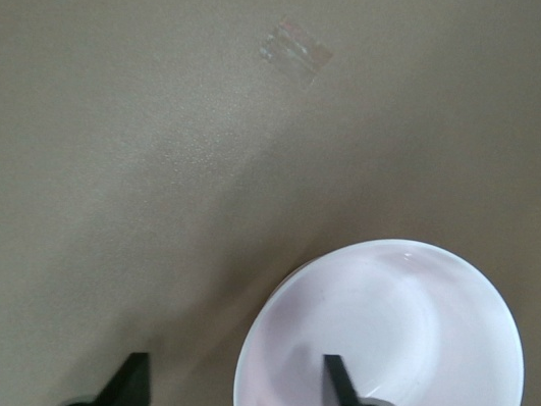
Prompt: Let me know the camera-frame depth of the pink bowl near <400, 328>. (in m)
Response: Close to 0.203 m.

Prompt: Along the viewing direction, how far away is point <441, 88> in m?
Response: Its depth is about 0.205 m.

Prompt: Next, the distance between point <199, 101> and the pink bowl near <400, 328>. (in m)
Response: Best guess: 0.153 m.

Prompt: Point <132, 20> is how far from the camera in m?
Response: The camera is 0.183 m from point <132, 20>.

